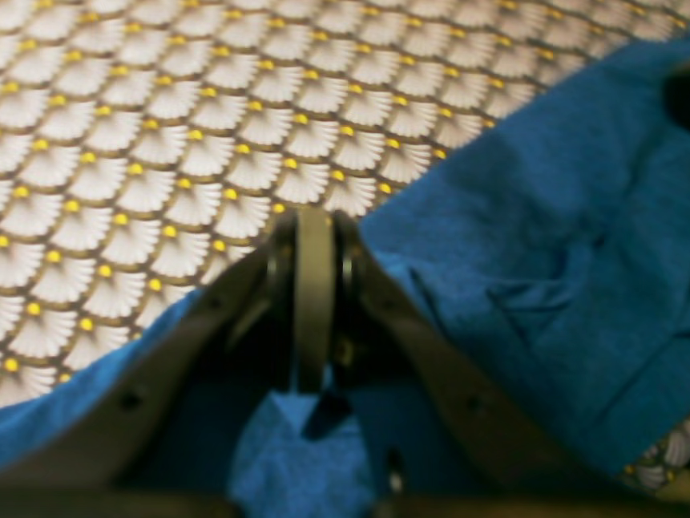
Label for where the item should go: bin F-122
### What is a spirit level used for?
A spirit level is used to check whether a surface is level or upright.

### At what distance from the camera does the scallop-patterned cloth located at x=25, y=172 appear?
21.6 centimeters

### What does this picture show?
It shows a dark gripper over rumpled blue fabric on a patterned surface.

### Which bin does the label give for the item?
Bin F-122.

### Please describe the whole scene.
A crumpled piece of blue fabric lies on a surface covered in a repeating pattern of pale, fan-like shapes with yellow dots. A dark, blurry gripper reaches in from the bottom of the view, over the fabric. Another dark, out-of-focus shape shows at the right edge.

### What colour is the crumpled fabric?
The crumpled fabric is blue.

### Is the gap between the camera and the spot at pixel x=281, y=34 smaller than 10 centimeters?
No

